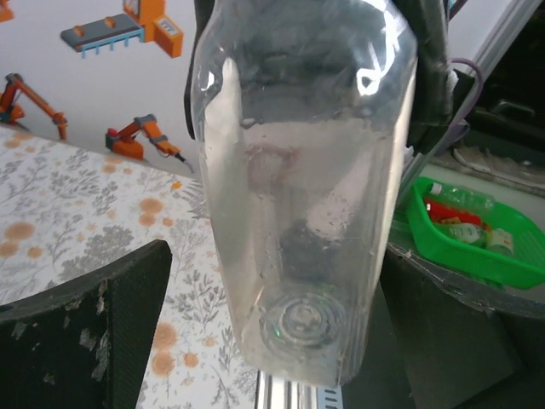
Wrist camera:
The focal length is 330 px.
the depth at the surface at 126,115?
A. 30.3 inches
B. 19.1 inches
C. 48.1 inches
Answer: A
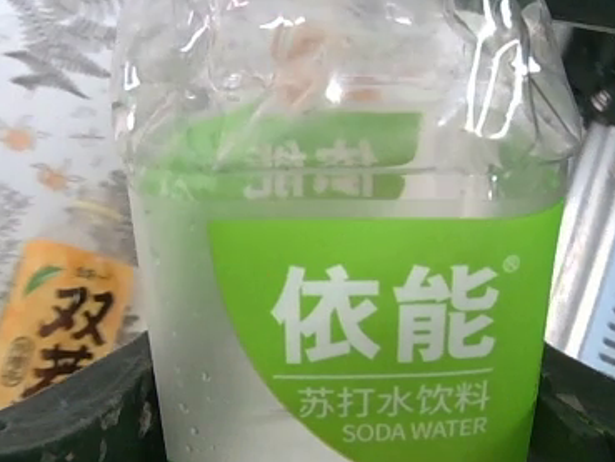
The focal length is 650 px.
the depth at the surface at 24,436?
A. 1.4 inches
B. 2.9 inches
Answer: B
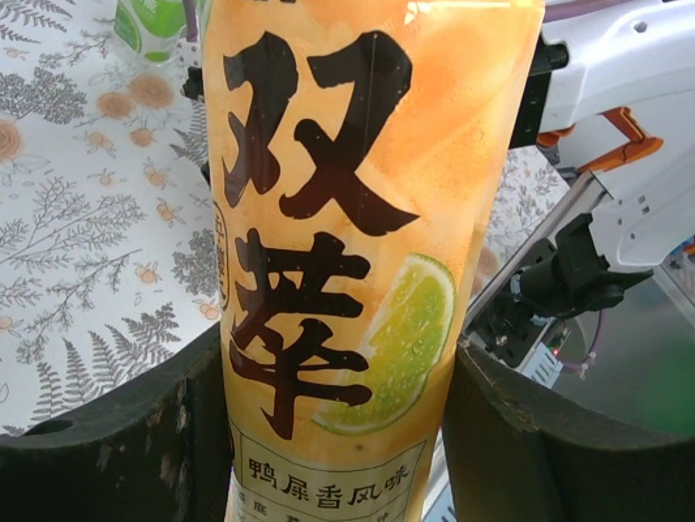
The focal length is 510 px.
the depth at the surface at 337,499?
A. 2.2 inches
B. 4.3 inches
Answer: B
